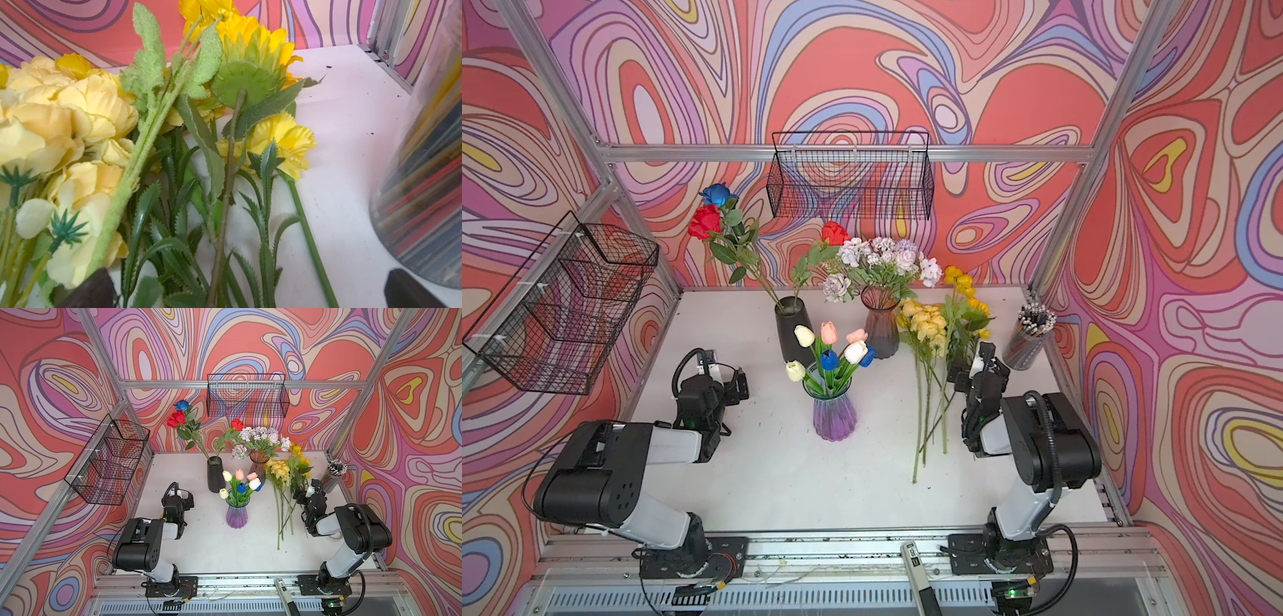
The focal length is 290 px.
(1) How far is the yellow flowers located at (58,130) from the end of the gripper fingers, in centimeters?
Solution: 13.9
